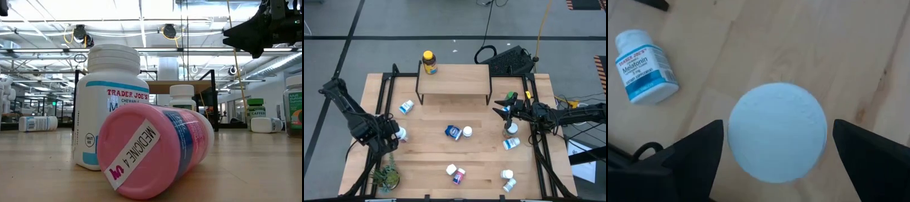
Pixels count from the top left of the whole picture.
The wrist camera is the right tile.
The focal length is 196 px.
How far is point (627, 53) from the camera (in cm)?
22.4
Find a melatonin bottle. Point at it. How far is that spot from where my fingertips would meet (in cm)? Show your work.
Where the fingertips would meet: pixel (779, 129), depth ≈ 11.0 cm
Melatonin bottle: pixel (643, 75), depth ≈ 22.0 cm
Forward = object depth - fingertip depth = 22.0 - 11.0 = 11.0 cm
Right of the fingertips ≈ -14.3 cm
Down from the fingertips ≈ -4.1 cm
Total distance = √(forward² + right² + down²) = √(11.0² + (-14.3)² + (-4.1)²) = 18.5 cm
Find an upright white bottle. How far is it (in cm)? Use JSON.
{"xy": [777, 131], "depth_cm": 9.9}
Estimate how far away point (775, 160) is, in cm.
9.8
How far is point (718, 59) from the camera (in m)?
0.248
